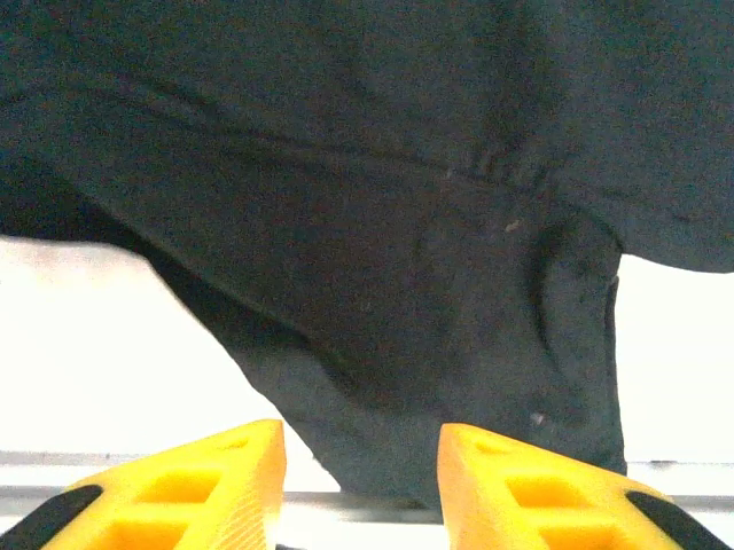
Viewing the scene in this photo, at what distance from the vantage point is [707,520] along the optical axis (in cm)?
18.1

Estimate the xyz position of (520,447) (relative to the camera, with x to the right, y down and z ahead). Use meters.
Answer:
(0.028, 0.029, 0.078)

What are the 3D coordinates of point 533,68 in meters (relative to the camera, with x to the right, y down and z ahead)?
(0.060, -0.072, 0.153)

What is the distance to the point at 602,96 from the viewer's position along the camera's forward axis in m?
0.155

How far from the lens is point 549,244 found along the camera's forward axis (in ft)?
0.527

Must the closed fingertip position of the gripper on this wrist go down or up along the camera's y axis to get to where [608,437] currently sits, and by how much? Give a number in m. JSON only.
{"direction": "down", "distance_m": 0.027}

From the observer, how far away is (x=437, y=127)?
0.511 ft

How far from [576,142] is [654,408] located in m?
0.106

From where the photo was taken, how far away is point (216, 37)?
151mm

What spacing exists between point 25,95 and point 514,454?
0.606 ft

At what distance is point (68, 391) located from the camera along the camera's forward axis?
0.169 meters

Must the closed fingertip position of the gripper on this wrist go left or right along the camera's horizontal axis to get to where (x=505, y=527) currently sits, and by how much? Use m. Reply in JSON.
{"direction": "right", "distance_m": 0.018}

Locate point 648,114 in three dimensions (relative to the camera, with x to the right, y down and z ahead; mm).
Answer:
(101, -58, 156)

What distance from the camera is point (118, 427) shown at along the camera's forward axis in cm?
17.1

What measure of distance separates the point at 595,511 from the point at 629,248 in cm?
13.0

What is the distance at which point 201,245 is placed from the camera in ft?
0.518

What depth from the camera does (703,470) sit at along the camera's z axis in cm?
17.5

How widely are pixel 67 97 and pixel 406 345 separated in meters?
0.146

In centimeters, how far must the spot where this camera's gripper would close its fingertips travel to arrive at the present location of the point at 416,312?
7.5

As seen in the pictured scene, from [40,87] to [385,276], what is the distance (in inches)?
5.32

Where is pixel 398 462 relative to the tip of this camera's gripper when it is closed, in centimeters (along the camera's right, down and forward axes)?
(1.4, 3.6, 7.8)

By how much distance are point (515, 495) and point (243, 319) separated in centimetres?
11.5
